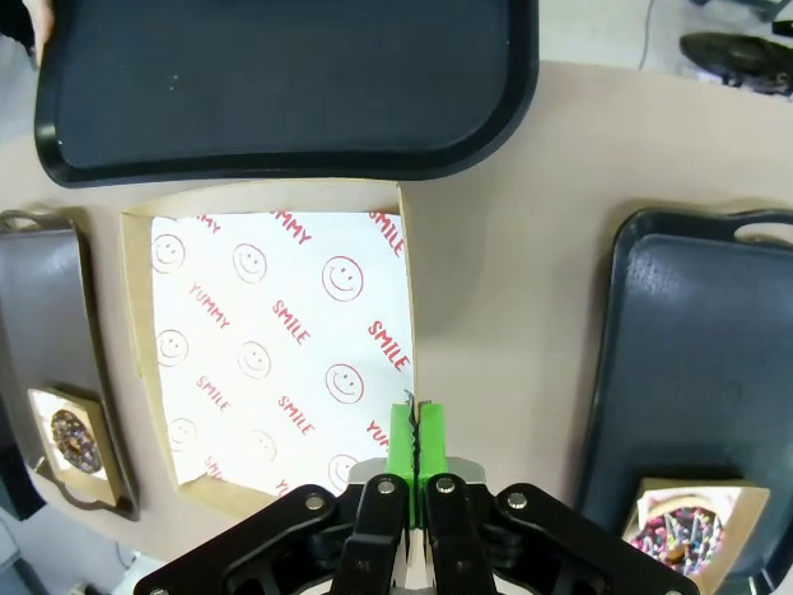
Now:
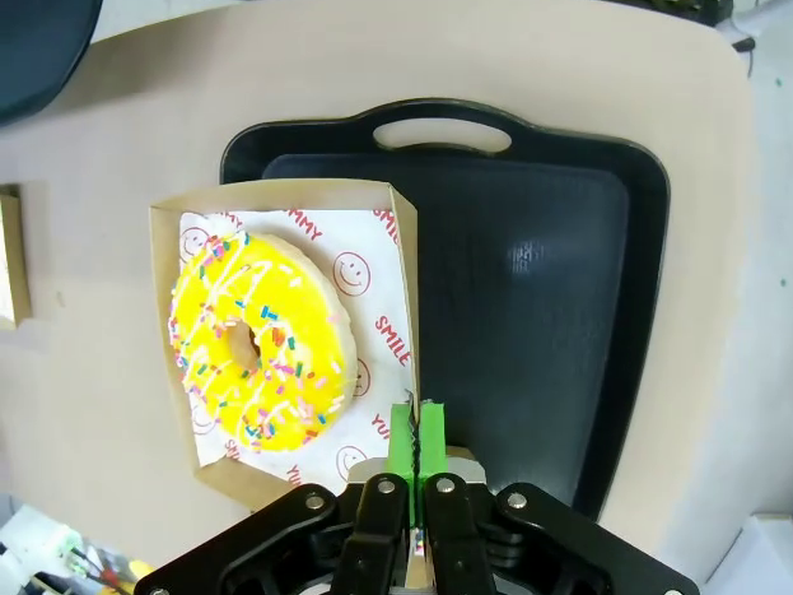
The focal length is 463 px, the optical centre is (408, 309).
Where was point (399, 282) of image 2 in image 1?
moved
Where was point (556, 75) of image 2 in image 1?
out of view
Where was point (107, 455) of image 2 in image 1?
hidden
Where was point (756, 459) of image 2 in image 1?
out of view
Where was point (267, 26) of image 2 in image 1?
[627, 99]
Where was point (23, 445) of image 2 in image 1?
[200, 515]
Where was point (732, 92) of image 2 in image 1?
out of view
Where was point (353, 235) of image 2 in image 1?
moved
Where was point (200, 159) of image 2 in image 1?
[555, 227]
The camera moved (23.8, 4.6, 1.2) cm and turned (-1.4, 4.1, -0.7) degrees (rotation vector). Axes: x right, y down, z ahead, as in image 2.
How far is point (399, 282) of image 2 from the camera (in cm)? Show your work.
In image 1: it moved, so can't triangulate
Depth by eye ≈ 15.3 cm
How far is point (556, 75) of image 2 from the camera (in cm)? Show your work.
In image 1: out of view, so can't triangulate
Depth by eye ≈ 26.2 cm
